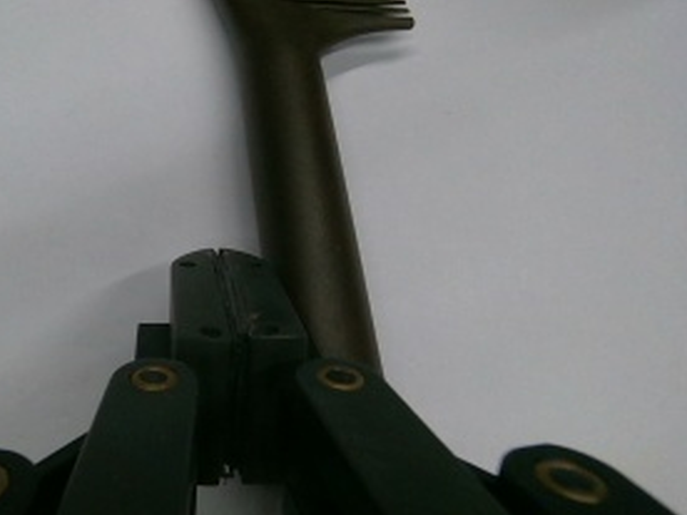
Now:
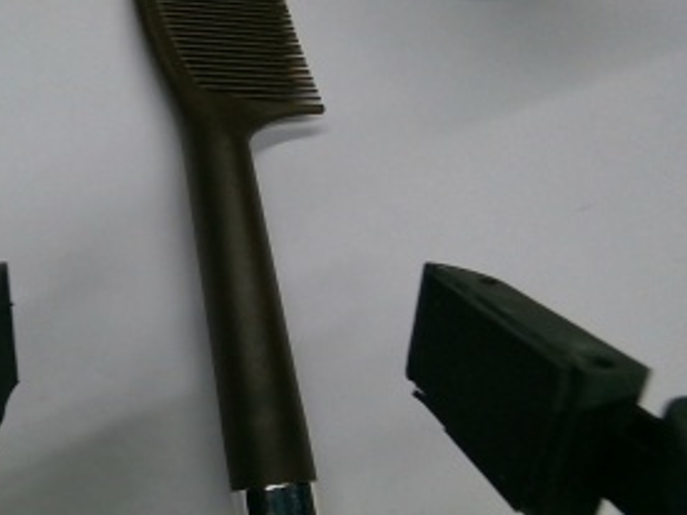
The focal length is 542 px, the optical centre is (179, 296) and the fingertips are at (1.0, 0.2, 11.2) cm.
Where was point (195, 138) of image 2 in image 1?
[253, 50]
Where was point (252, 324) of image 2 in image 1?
[322, 270]
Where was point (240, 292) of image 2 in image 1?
[306, 235]
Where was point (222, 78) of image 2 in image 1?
out of view
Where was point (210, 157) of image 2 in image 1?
[271, 72]
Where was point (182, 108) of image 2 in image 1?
[238, 17]
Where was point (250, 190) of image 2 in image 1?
[320, 116]
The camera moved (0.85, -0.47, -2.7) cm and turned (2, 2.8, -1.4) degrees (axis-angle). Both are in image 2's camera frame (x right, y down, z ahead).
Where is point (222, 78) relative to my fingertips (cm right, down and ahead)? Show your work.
Match in image 1: out of view, so can't triangulate
Depth by eye ~ 15.8 cm
Right of the camera = (x - centre x) * depth / focal length = (222 - 179) * 15.8 / 542 = 1.3 cm
Down from the camera = (y - centre y) * depth / focal length = (78 - 296) * 15.8 / 542 = -6.4 cm
From the fingertips = (right, down, depth) - fingertips = (1.3, -6.4, 15.8) - (1.0, 0.2, 11.2) = (0.3, -6.6, 4.6) cm
Would the fingertips close on that exact spot? no
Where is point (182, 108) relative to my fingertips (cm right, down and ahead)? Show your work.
Match in image 1: (238, 17)
Lens distortion: small
Without the rotation = (238, 17) rotated by (-2, -2.8, 1.4) degrees = (217, 43)
Disparity in y = 43 - 108 = -65 px
Pixels from centre = 43 - 296 = -253 px
Depth = (focal length * move down - pixels from centre * move ahead) / disparity = (542 * (-0.47) - (-253) * (-2.7)) / (-65) = (-254.74 - 683.1) / (-65) = -937.84 / (-65) = 14.4 cm
Right of the camera = (x - centre x) * depth / focal length = (182 - 179) * 14.4 / 542 = 0.1 cm
Down from the camera = (y - centre y) * depth / focal length = (108 - 296) * 14.4 / 542 = -5.0 cm
From the fingertips = (right, down, depth) - fingertips = (0.1, -5.0, 14.4) - (1.0, 0.2, 11.2) = (-0.9, -5.2, 3.2) cm
Would the fingertips close on that exact spot? no
